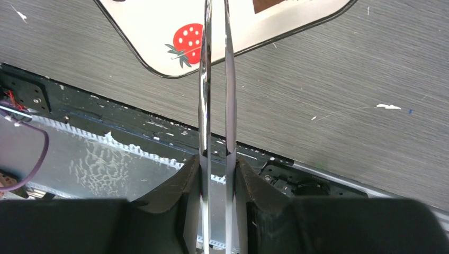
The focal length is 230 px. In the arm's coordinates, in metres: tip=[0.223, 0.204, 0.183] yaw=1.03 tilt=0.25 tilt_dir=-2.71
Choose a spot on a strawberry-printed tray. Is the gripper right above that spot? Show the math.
Strawberry-printed tray: pixel (158, 26)
Going straight down, the gripper lands at: (246, 55)
Gap right in the image ≈ -0.110 m
Gap up in the image ≈ 0.022 m
Image right, in the arm's axes = (cos(yaw), sin(yaw)) = (cos(1.03), sin(1.03)) = (0.515, 0.857)
Image up, in the arm's axes = (-sin(yaw), cos(yaw)) = (-0.857, 0.515)
Move = gap right * image right + gap up * image up = -0.110 * (0.515, 0.857) + 0.022 * (-0.857, 0.515) = (-0.076, -0.083) m
Goal = tip + move = (0.223, 0.204) + (-0.076, -0.083) = (0.147, 0.121) m
Length of the move = sqrt((-0.076)^2 + (-0.083)^2) = 0.113 m
Lined up (within 0.02 m)? 0.113 >= 0.02, so no
